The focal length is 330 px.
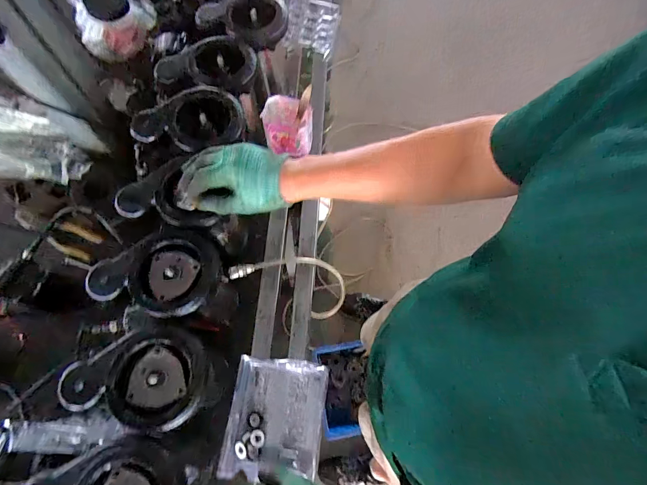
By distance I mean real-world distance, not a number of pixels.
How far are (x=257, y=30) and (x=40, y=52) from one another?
0.33 meters

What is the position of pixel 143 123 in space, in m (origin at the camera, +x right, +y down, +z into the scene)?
(-0.271, -0.180, 0.505)

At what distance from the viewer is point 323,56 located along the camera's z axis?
82.5cm

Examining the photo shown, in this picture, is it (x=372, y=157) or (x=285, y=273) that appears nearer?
(x=372, y=157)

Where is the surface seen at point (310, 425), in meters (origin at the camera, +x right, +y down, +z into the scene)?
(-0.021, 0.291, 0.524)

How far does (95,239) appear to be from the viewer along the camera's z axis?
2.040 ft

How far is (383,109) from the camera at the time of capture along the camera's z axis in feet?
4.56

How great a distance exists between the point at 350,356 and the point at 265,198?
94.0 cm

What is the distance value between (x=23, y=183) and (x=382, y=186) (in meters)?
0.65

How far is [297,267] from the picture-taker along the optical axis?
0.63 metres

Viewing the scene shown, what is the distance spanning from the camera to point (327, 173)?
1.435ft

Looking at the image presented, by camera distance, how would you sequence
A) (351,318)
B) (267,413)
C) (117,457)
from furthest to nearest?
(351,318)
(267,413)
(117,457)

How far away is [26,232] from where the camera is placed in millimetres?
629

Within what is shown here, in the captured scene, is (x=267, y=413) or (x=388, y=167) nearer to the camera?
(x=388, y=167)

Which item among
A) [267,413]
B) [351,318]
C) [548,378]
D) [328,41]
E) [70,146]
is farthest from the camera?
[351,318]

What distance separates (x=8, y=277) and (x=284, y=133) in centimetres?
50.7

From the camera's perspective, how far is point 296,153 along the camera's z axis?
0.66 meters

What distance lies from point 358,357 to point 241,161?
98.2 cm

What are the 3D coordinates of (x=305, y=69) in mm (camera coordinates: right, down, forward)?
(-45, -436, 854)

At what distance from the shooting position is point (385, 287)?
4.705 ft

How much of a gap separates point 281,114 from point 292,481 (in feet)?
2.01

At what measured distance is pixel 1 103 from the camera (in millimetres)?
539

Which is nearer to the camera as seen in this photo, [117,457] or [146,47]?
[117,457]
